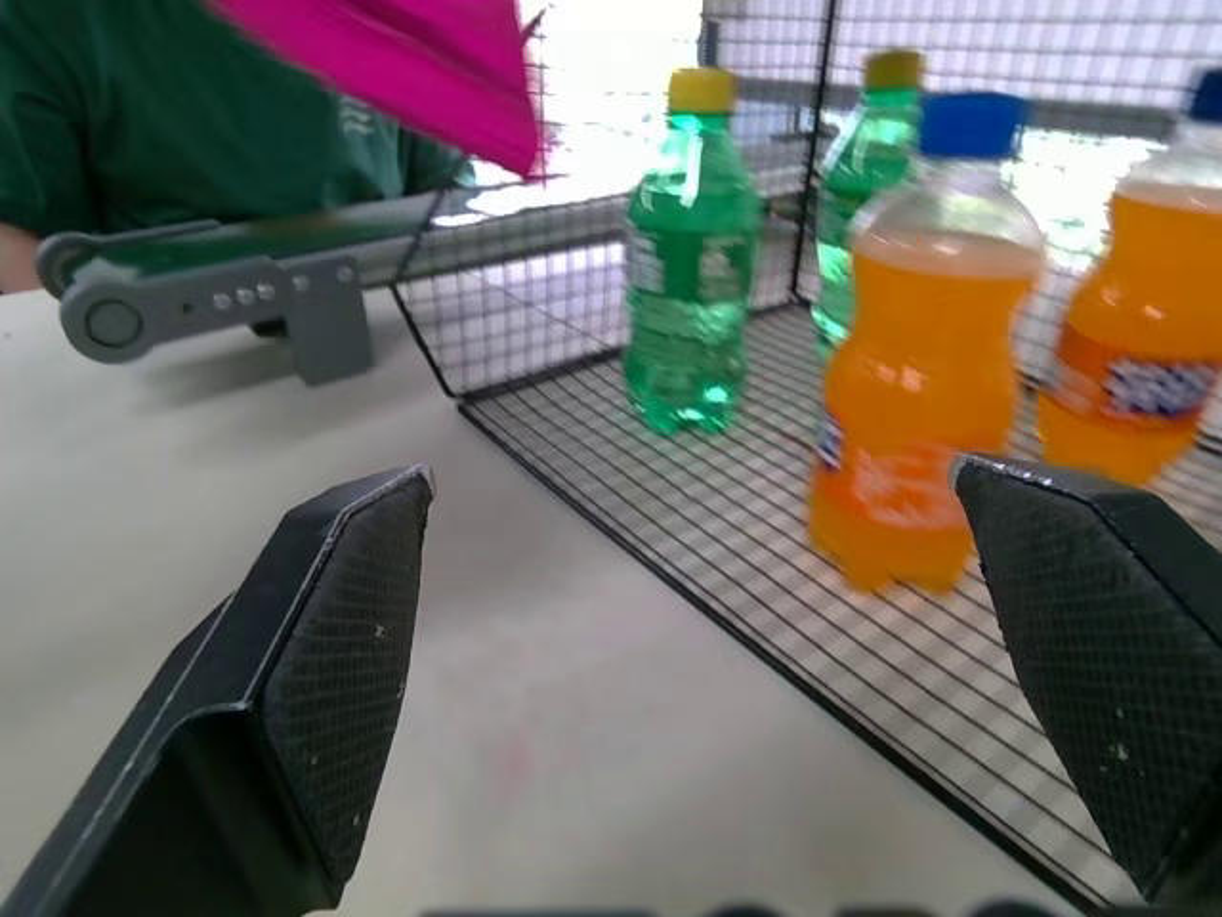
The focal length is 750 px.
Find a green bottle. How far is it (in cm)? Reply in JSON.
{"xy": [694, 209], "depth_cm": 31.7}
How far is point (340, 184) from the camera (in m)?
0.841
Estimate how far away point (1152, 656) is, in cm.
6.6
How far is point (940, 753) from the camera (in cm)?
21.2
